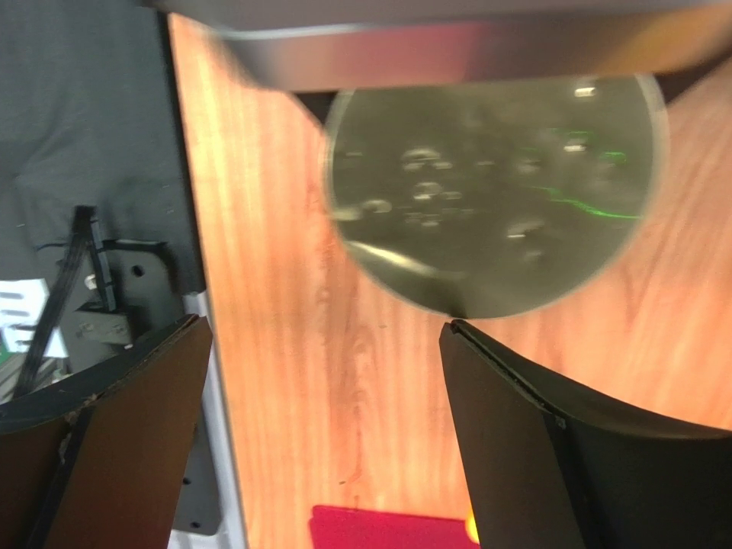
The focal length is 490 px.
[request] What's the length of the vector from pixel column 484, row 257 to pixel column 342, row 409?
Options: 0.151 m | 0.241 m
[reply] 0.151 m
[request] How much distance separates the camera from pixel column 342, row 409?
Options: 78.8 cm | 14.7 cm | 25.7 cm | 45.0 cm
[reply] 25.7 cm
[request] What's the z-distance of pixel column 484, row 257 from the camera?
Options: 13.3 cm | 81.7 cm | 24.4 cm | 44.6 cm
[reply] 13.3 cm
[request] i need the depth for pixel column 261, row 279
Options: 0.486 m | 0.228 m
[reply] 0.228 m
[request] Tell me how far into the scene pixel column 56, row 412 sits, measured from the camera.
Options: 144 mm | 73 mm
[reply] 73 mm
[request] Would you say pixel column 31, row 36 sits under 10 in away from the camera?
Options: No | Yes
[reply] Yes
